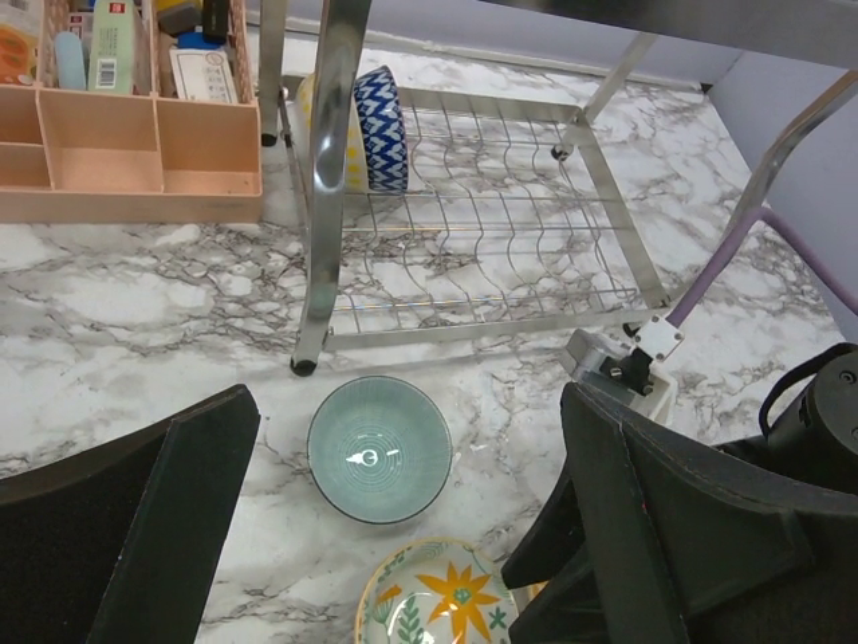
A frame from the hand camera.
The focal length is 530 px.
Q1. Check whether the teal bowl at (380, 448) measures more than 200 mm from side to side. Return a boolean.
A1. False

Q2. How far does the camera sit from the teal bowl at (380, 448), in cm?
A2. It's roughly 44.7 cm from the lens.

